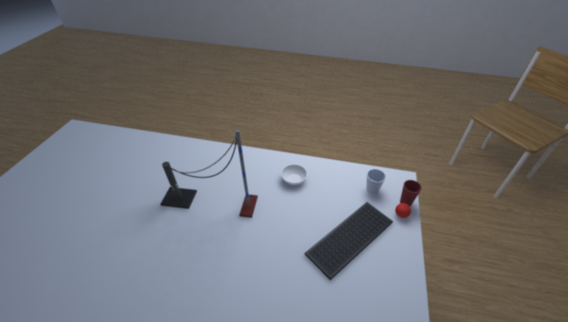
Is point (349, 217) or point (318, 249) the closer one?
point (318, 249)

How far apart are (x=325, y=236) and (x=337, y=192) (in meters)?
0.24

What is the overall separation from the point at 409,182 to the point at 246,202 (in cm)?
67.5

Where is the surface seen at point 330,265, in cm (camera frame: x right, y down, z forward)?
(16.3, 36.5, 106.7)

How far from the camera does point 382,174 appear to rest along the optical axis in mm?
1290

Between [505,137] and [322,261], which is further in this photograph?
[505,137]

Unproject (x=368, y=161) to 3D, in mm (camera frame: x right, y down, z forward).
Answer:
(676, 3, 2430)

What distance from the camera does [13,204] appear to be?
1304 millimetres

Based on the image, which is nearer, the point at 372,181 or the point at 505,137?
the point at 372,181

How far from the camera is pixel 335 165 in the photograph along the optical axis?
1446 millimetres

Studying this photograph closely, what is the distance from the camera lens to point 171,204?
1.27 metres

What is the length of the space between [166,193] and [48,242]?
1.495ft

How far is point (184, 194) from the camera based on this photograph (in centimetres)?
131.2

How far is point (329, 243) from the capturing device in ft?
3.71

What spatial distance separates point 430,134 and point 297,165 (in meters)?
1.77

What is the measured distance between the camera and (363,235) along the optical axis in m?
1.16

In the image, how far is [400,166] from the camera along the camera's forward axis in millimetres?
2387
